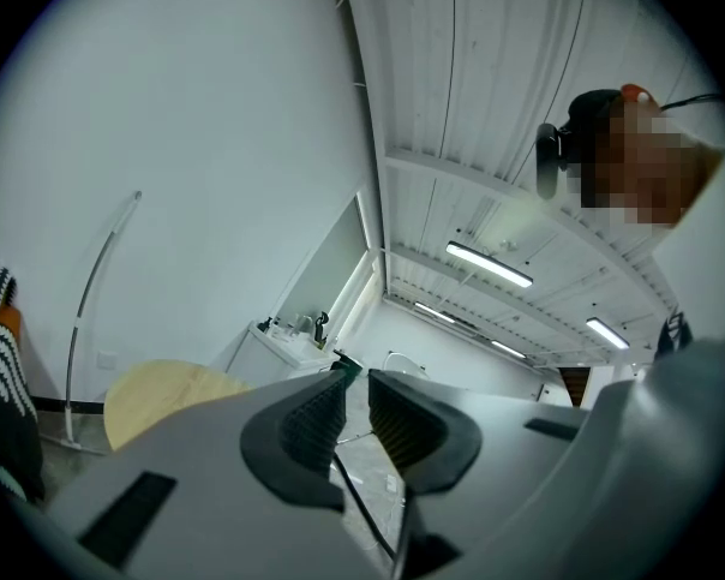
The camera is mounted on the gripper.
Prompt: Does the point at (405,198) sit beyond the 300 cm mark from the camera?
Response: no

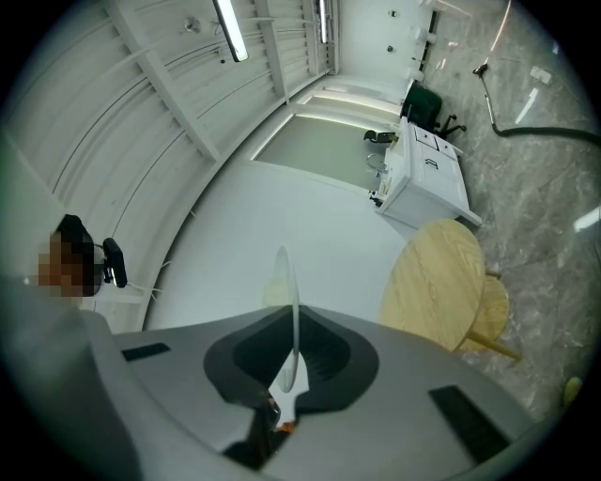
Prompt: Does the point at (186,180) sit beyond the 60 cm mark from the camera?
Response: yes

